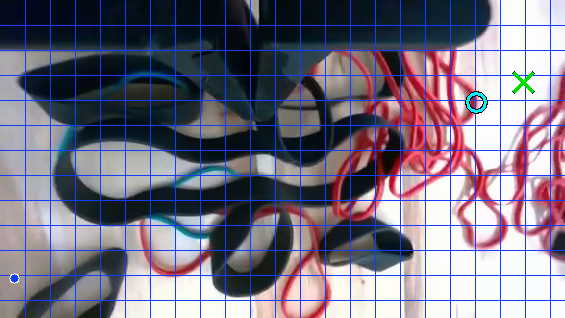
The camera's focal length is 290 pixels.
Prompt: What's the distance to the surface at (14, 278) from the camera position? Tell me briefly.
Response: Along the camera's viewing axis, the surface at (14, 278) is 12.1 cm out.

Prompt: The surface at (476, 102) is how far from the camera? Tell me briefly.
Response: In this image, the depth of the surface at (476, 102) is roughly 18.0 cm.

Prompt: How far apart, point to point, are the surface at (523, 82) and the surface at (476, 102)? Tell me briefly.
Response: A string stretched from the surface at (523, 82) to the surface at (476, 102) would measure 4.3 cm.

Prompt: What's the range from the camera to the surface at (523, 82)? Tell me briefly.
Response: The surface at (523, 82) lies at roughly 19.1 cm from the camera.

